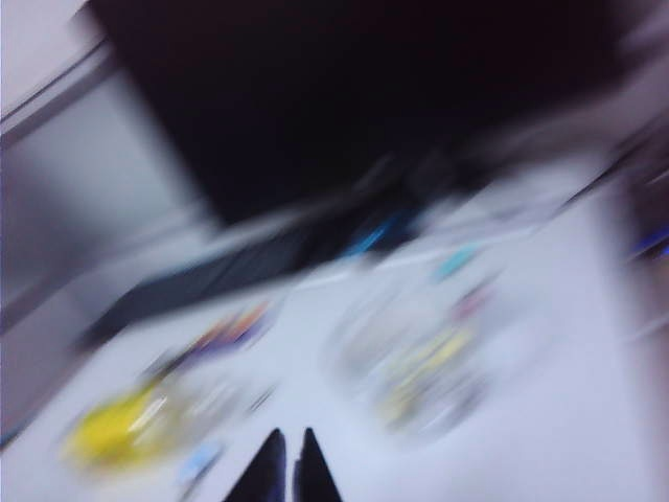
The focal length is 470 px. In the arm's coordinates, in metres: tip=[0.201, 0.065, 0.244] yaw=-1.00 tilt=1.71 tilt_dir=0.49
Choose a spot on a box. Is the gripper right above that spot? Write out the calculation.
Box: pixel (418, 361)
Where the gripper would land: below the picture
Error right in the picture ≈ -0.012 m
Error up in the picture ≈ 0.250 m
Picture right, in the arm's axes = (cos(yaw), sin(yaw)) = (cos(-1.00), sin(-1.00)) = (0.540, -0.841)
Picture up, in the arm's axes = (-sin(yaw), cos(yaw)) = (0.841, 0.540)
Move = error right × picture right + error up × picture up = -0.012 × (0.540, -0.841) + 0.250 × (0.841, 0.540) = (0.204, 0.145) m
Goal = tip + move = (0.201, 0.065) + (0.204, 0.145) = (0.405, 0.210) m
Length of the move = √(0.204² + 0.145²) = 0.250 m
Lined up (within 0.02 m)? 0.250 ≥ 0.02, so no
